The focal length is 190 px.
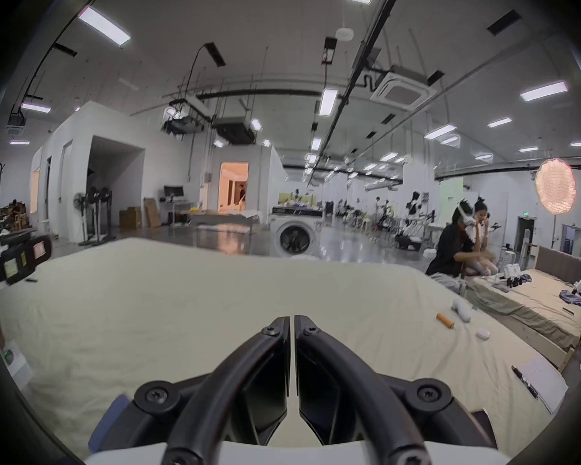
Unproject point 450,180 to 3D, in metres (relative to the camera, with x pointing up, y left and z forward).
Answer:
(1.488, -4.464, 3.916)

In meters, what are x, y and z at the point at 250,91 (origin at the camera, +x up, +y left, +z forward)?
(3.532, 1.041, 3.854)

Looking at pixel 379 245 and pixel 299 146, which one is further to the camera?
pixel 299 146

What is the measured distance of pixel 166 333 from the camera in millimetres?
340

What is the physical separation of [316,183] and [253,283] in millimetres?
7710

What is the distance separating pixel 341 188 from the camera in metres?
7.85

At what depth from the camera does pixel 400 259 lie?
3.33 meters

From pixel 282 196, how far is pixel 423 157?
5922mm

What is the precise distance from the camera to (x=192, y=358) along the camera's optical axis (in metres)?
0.29

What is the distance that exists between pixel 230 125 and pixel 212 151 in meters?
1.74

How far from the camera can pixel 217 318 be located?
0.44 meters

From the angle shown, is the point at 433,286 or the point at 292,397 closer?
the point at 292,397

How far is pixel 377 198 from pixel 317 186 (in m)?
2.65

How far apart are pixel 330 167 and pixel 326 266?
7.79m

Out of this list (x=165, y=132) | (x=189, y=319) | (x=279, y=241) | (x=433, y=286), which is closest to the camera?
(x=189, y=319)

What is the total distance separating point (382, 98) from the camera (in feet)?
9.46

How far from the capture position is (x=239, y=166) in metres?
7.09

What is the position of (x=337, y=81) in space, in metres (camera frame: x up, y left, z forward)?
(4.820, -1.445, 4.666)

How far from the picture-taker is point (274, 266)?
0.91m

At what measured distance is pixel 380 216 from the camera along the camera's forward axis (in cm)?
735.3

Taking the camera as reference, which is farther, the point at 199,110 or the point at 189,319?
the point at 199,110

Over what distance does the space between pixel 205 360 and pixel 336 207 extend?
8.04 m

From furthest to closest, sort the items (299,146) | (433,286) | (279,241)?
1. (299,146)
2. (279,241)
3. (433,286)
